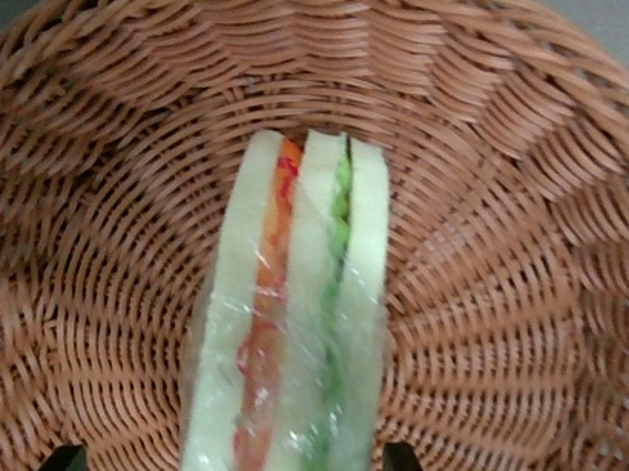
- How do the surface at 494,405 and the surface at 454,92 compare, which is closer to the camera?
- the surface at 454,92
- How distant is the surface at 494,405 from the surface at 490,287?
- ~4.9 centimetres
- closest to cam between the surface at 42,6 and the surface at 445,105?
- the surface at 42,6
